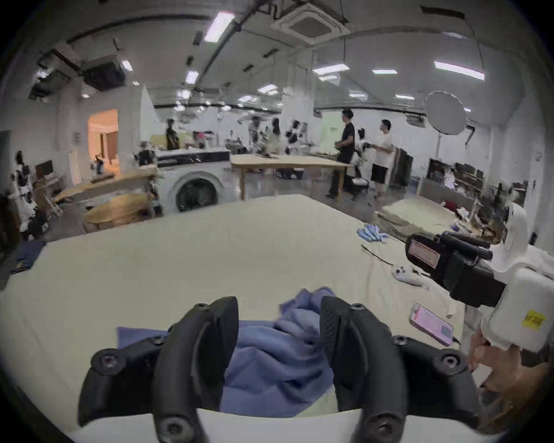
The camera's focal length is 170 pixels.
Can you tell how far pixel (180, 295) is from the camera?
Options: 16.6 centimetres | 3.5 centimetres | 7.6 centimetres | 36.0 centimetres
36.0 centimetres
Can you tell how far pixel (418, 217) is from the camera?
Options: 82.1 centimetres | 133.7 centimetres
133.7 centimetres
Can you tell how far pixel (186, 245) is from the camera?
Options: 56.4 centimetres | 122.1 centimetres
56.4 centimetres
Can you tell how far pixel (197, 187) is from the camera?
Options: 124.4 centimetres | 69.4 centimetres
124.4 centimetres
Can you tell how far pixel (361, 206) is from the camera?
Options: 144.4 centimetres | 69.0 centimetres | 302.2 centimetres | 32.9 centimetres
302.2 centimetres
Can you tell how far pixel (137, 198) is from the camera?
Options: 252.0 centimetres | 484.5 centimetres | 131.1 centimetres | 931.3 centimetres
131.1 centimetres
